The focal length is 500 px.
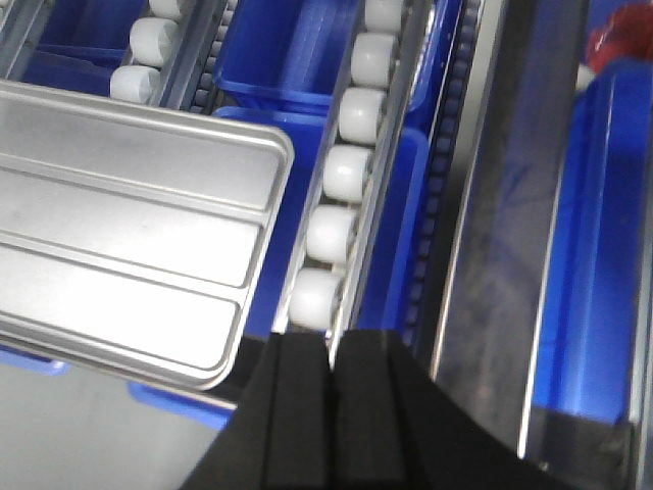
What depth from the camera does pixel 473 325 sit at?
22.1cm

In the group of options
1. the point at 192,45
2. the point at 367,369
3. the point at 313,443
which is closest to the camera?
the point at 313,443

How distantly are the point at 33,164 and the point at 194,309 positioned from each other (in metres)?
0.132

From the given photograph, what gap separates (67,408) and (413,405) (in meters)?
1.048

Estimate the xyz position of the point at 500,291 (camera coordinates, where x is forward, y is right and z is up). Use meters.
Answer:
(0.224, 0.078, -0.028)

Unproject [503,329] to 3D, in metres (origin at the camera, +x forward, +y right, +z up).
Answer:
(0.219, 0.077, -0.043)

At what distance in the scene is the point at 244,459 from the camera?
76 mm

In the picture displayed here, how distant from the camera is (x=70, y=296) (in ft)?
0.855

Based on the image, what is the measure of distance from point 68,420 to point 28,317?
826mm

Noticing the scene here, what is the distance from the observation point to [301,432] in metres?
0.082

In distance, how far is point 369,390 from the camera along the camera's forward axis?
93 mm

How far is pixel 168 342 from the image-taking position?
0.800ft

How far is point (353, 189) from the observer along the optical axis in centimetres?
26.0

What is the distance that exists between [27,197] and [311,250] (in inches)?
6.34

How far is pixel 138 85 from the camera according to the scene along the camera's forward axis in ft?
1.045

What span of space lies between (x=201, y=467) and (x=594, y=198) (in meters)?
0.584

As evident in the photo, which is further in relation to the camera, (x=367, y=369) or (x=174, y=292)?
(x=174, y=292)

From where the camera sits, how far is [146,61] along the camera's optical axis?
0.333 metres

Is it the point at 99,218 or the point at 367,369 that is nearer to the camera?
the point at 367,369

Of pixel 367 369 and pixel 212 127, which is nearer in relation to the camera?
pixel 367 369

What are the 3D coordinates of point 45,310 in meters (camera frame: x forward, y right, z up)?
(0.258, -0.142, -0.042)

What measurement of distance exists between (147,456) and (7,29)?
819 mm

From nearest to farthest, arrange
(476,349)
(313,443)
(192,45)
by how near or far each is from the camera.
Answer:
(313,443)
(476,349)
(192,45)
